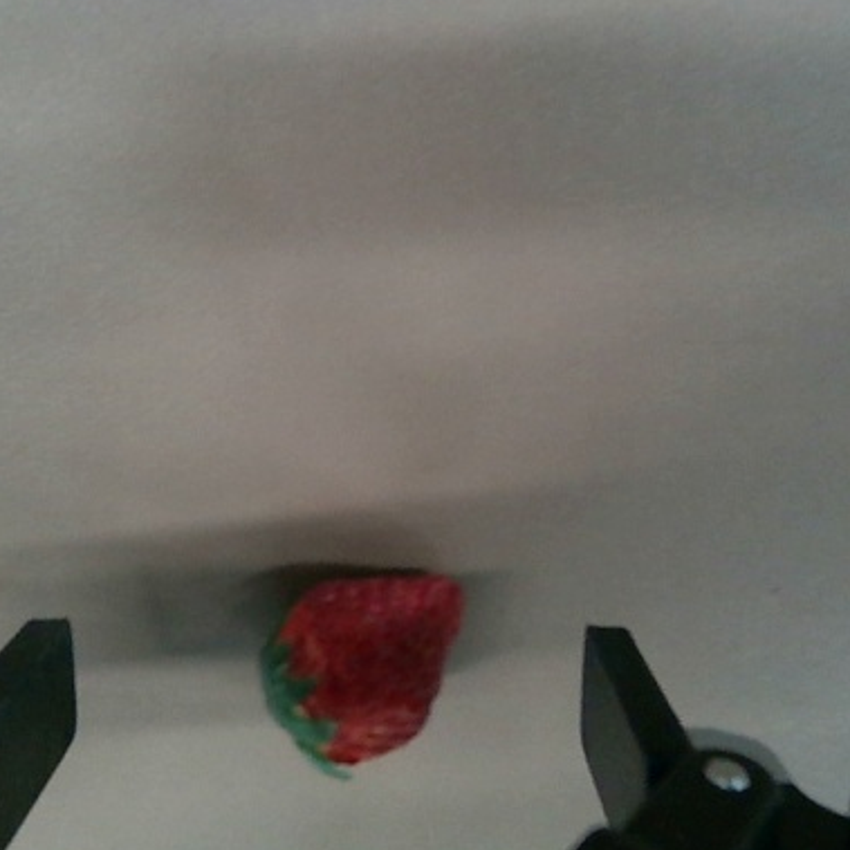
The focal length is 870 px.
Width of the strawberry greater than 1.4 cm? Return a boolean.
True

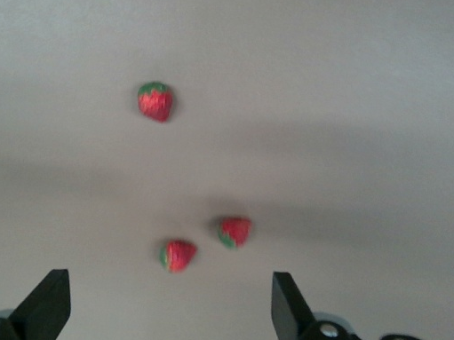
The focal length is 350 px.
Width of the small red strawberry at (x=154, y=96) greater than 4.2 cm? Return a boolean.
False

